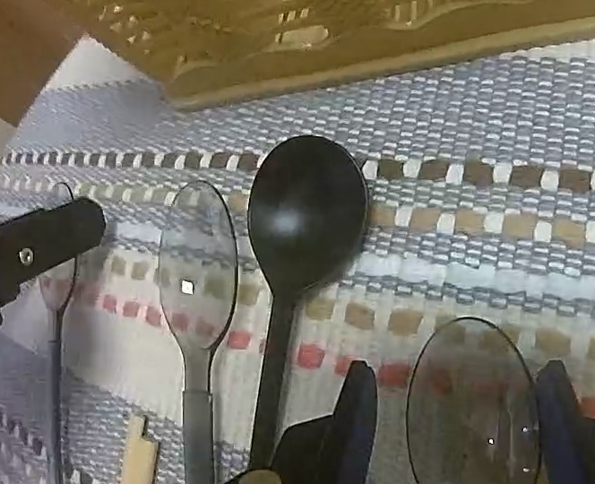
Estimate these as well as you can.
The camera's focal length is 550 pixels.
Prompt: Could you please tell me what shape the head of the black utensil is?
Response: The head of the black utensil is a rounded oval.

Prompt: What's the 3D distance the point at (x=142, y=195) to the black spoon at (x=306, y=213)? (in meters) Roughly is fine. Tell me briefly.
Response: Measured point to point, the point at (x=142, y=195) and the black spoon at (x=306, y=213) are 0.10m apart.

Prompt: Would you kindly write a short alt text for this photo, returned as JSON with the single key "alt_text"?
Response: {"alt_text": "A black spoon and clear spoon-like utensils on a striped woven cloth, with a tan tray-like object behind them and black gripper parts in view."}

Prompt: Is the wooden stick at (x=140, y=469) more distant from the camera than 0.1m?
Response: yes

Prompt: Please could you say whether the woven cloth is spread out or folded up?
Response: The woven cloth is spread out.

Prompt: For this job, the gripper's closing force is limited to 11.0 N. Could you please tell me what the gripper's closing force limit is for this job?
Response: The gripper's closing force is limited to 11.0 N.

